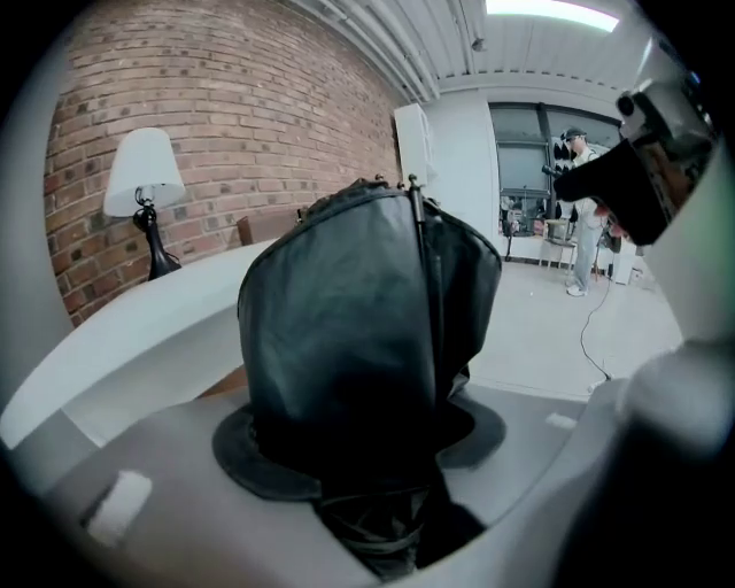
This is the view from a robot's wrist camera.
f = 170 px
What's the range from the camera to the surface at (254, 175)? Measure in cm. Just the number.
54.0

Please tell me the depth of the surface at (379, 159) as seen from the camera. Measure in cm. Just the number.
129.3

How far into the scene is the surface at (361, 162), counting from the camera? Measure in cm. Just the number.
109.4

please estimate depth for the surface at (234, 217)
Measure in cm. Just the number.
51.9

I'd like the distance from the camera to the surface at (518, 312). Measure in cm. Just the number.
115.9

